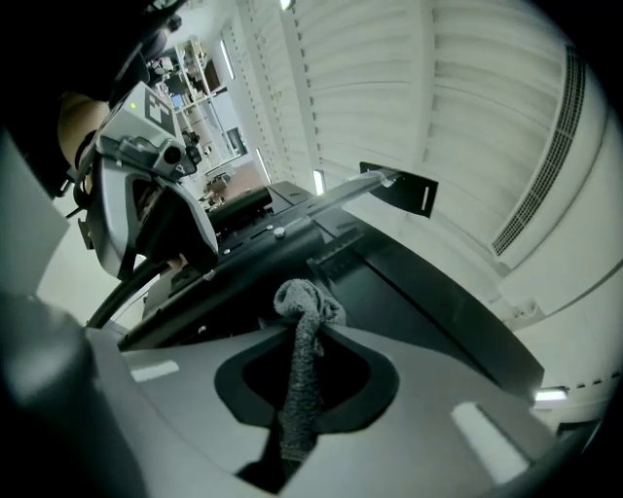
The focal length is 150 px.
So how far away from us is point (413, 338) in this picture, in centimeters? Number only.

16.7

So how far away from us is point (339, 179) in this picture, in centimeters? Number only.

227.9

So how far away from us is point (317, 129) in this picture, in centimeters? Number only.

196.6

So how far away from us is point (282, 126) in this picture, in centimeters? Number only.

272.3

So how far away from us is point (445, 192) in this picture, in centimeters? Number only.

100.1

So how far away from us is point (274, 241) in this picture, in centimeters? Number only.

16.2

